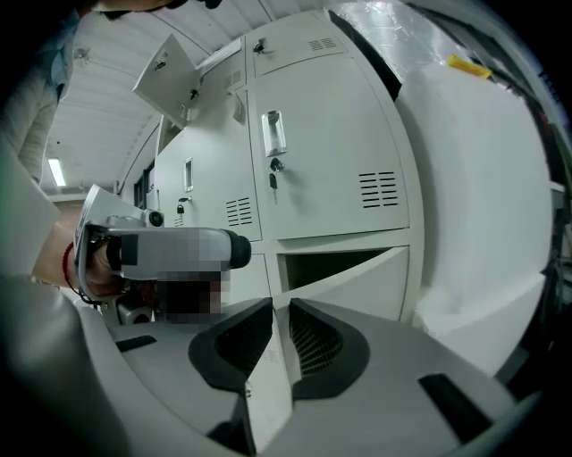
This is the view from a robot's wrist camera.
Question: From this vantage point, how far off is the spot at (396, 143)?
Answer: It's about 17.4 cm away.

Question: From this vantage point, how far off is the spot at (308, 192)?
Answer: It's about 23.5 cm away.

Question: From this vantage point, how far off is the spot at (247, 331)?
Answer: It's about 7.2 cm away.

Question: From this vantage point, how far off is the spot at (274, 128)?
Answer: It's about 23.6 cm away.

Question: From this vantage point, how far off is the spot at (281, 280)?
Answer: It's about 30.2 cm away.

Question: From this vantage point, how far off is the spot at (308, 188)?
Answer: It's about 23.4 cm away.

